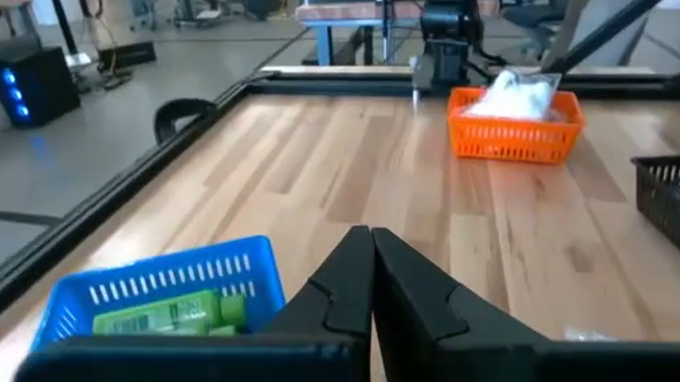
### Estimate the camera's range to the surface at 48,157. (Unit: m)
2.742m

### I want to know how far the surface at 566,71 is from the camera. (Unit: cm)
69.3cm

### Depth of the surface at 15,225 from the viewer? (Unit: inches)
81.2in

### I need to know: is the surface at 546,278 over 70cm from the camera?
no

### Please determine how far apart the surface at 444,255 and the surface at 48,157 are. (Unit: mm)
3081mm

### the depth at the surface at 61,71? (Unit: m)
3.347m

